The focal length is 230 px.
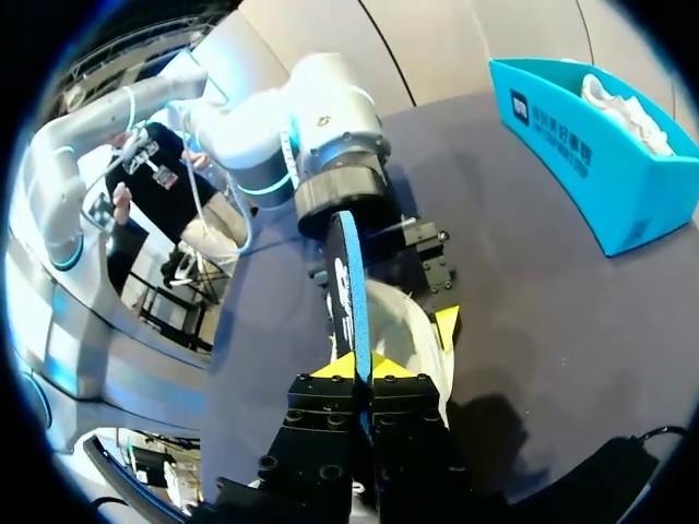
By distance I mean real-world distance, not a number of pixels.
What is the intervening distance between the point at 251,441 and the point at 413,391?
301mm

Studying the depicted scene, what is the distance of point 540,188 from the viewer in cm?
23.8

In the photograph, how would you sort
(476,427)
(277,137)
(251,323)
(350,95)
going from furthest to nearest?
(251,323) → (277,137) → (350,95) → (476,427)

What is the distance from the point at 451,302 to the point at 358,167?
128 mm

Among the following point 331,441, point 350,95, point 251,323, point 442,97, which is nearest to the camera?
point 331,441

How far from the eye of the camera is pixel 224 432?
248 millimetres

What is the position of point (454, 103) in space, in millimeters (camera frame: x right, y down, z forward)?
(244, -448, 470)

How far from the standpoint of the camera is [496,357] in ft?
0.577

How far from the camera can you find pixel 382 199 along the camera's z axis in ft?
0.516

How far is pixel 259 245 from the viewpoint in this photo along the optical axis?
47.0 centimetres

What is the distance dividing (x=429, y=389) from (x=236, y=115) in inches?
13.00

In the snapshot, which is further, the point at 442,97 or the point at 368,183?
the point at 442,97

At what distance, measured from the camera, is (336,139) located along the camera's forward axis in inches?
7.45

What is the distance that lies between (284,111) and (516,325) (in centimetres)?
34.3

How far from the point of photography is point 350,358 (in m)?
0.104

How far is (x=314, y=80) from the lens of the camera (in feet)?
0.645

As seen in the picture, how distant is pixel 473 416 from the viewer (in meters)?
0.156

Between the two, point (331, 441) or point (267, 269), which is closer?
point (331, 441)

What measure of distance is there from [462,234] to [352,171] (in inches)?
6.63

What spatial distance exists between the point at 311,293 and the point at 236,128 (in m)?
0.249

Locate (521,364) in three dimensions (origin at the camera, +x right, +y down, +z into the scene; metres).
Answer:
(0.142, 0.087, 0.160)

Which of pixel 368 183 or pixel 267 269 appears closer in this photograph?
pixel 368 183

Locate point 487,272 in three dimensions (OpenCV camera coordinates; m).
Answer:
(0.132, 0.004, 0.223)
